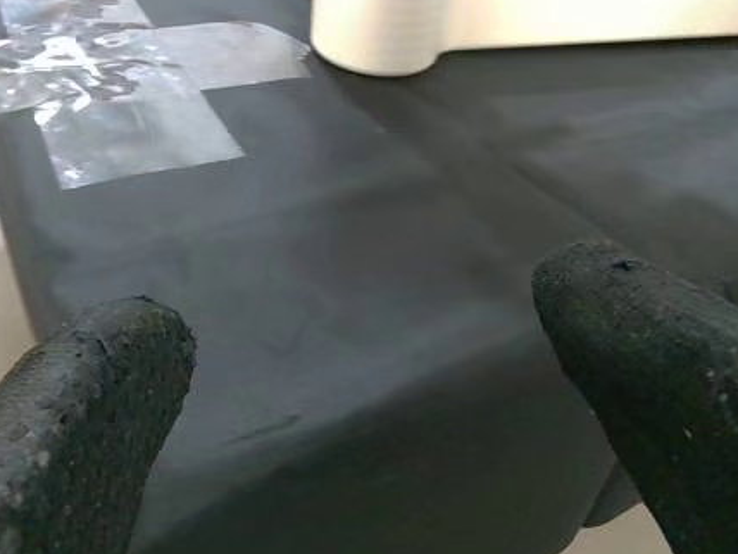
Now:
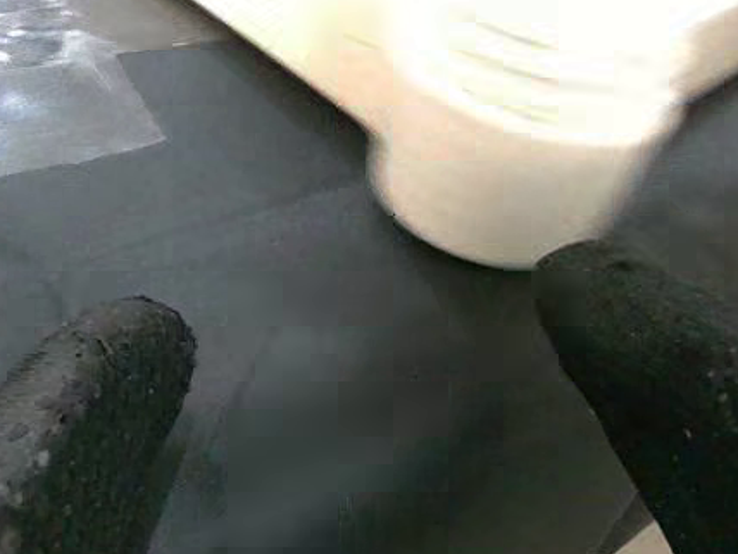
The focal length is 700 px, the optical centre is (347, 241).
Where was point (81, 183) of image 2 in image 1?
[183, 184]
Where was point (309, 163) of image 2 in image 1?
[361, 172]
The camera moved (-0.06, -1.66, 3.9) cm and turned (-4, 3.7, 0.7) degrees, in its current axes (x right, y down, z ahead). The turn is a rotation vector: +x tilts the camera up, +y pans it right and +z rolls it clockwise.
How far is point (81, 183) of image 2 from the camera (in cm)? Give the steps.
Match in image 1: (183, 184)
Lens distortion: small
With the camera's turn undone = (183, 184) rotated by (4, -3.7, -0.7) degrees = (132, 135)
Shift in x = 132 − 81 = 51 px
Pixels from centre = 132 − 347 = -215 px
Depth = (focal length × move right − pixels from centre × move ahead) / shift = (700 × (-0.06) − (-215) × 3.9) / 51 = (-42 − (-838.5)) / 51 = 796.5 / 51 = 15.6 cm
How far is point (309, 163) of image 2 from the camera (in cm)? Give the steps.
Match in image 1: (361, 172)
Lens distortion: small
With the camera's turn undone = (361, 172) rotated by (4, -3.7, -0.7) degrees = (315, 122)
Shift in y = 122 − 163 = -41 px
Pixels from centre = 122 − 241 = -119 px
Depth = (focal length × move down − pixels from centre × move ahead) / shift = (700 × (-1.66) − (-119) × 3.9) / (-41) = (-1162 − (-464.1)) / (-41) = -697.9 / (-41) = 17.0 cm
